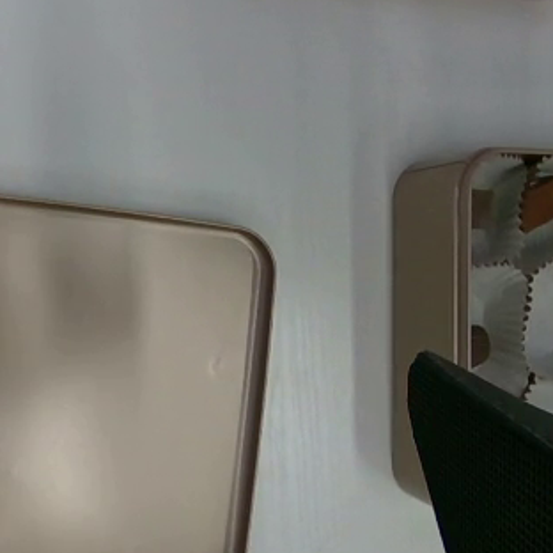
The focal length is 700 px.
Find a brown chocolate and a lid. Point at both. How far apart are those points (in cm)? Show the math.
Brown chocolate: pixel (543, 202), depth ≈ 37.5 cm
Lid: pixel (59, 397), depth ≈ 31.6 cm
Gap in the image plane ≈ 26.7 cm
Depth gap = 37.5 - 31.6 = 5.9 cm
Distance = √(gap in the image plane² + depth gap²) = √(26.7² + 5.9²) = 27.3 cm
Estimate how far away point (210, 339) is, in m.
0.34
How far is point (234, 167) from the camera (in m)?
0.34
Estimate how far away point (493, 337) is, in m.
0.37
